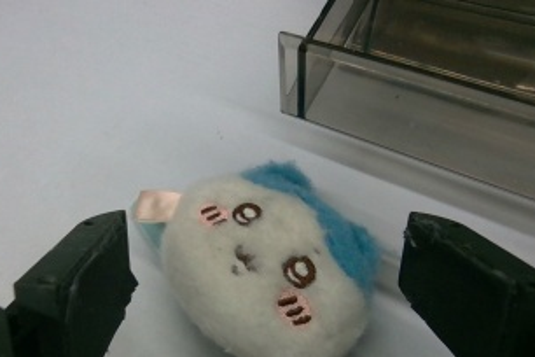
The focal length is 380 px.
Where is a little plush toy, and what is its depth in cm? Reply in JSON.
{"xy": [268, 277], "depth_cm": 9.4}
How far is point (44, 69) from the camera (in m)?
0.194
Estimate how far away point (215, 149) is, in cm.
15.7
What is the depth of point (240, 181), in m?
0.113
